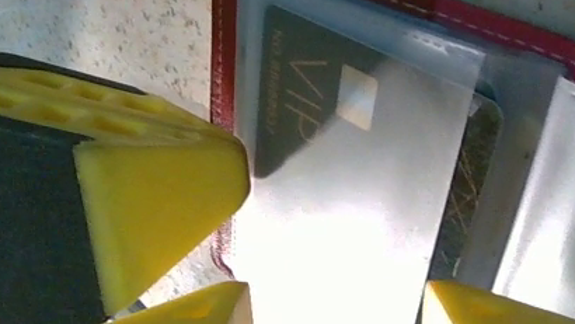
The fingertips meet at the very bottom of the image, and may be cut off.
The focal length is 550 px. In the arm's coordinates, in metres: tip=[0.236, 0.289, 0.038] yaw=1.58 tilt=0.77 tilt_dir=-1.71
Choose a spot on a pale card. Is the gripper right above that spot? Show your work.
Pale card: pixel (355, 240)
Going straight down, the gripper lands at: (413, 253)
Offset right in the image ≈ -0.015 m
Offset up in the image ≈ -0.005 m, after correcting for the viewing angle (in raw pixels, the point is above the landing spot)
Image right, in the arm's axes = (cos(yaw), sin(yaw)) = (cos(1.58), sin(1.58)) = (-0.009, 1.000)
Image up, in the arm's axes = (-sin(yaw), cos(yaw)) = (-1.000, -0.009)
Move = offset right × image right + offset up × image up = -0.015 × (-0.009, 1.000) + (-0.005) × (-1.000, -0.009) = (0.005, -0.015) m
Target = tip + move = (0.236, 0.289) + (0.005, -0.015) = (0.241, 0.274) m
Distance to move = √(0.005² + (-0.015)²) = 0.016 m
Lined up (within 0.02 m)? 0.016 < 0.02, so yes
